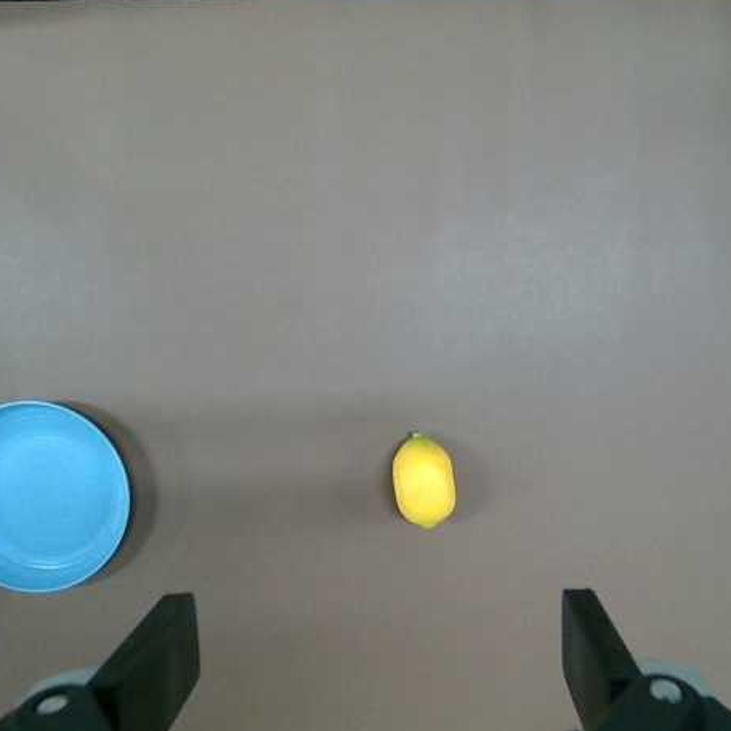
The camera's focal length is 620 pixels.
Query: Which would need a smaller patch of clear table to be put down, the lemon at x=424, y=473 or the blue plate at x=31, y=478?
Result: the lemon
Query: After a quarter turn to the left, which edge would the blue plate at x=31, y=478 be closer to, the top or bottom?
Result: bottom
